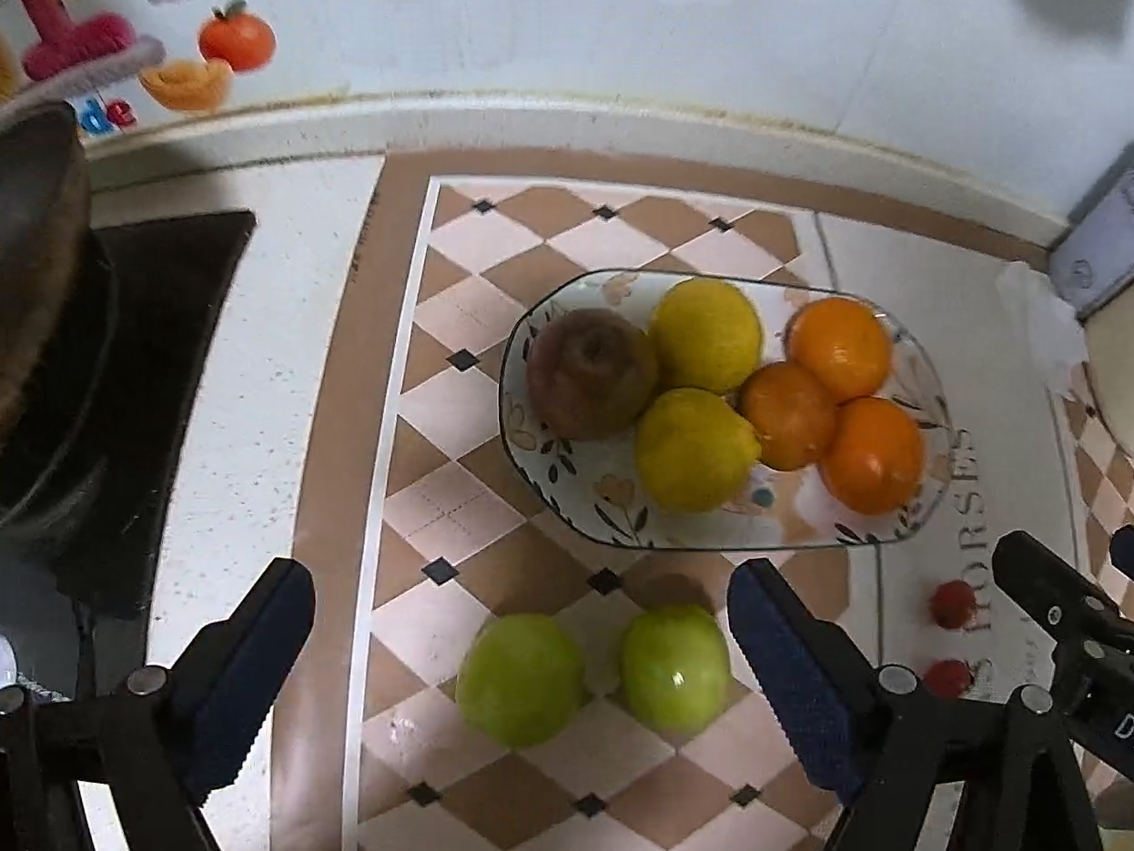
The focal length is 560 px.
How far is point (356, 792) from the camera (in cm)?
22.1
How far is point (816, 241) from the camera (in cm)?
34.9
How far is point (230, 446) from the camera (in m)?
0.293
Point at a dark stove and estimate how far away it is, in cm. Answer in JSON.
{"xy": [149, 370], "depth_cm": 30.8}
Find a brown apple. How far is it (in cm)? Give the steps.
Location: (589, 372)
Endpoints: (526, 384), (658, 363)
Apparent size = sqrt((658 - 526)**2 + (384 - 363)**2) = 134 px
Real size ~ 6.1 cm
Distance from the camera = focal length * real size / apparent size = 560 * 6.1 / 134 = 25.5 cm
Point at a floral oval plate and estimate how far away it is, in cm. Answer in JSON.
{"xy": [705, 530], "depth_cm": 25.8}
